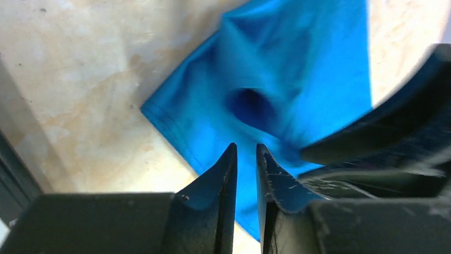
Operator: I need to know whether the cloth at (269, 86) is less than 1 in from the hand's fingertips.
a: Yes
b: No
Robot: b
